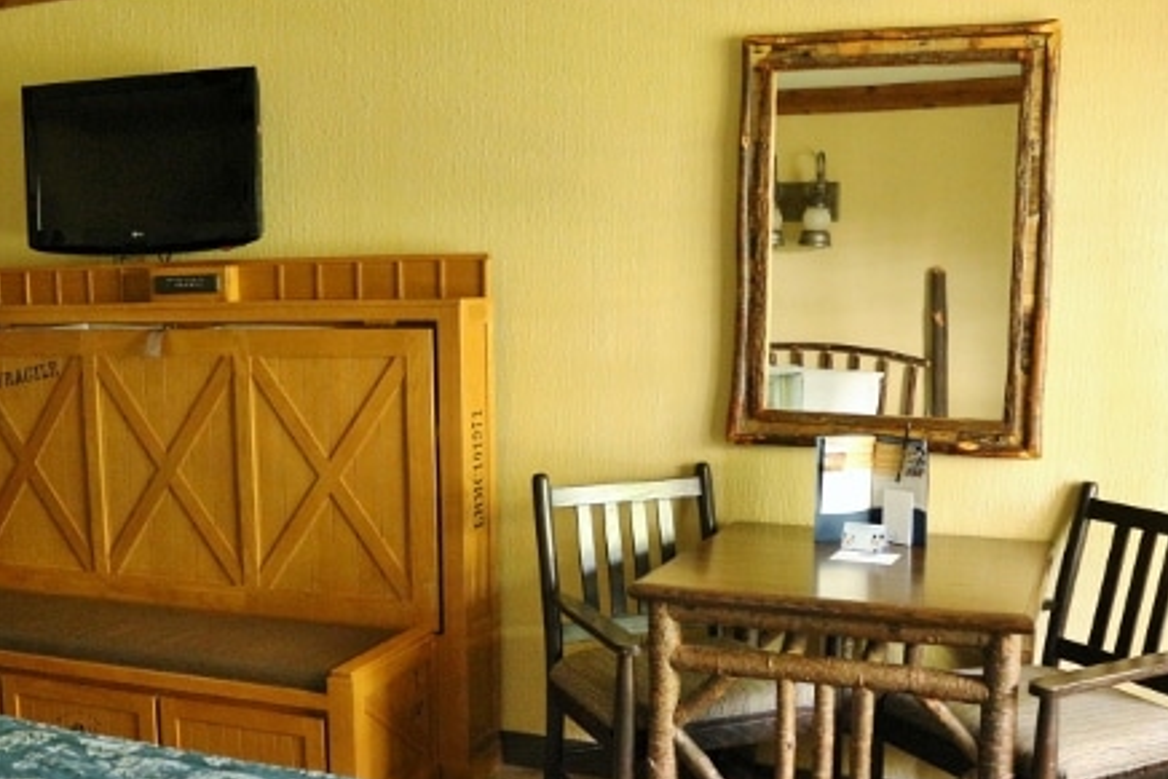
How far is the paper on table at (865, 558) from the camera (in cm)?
281.2
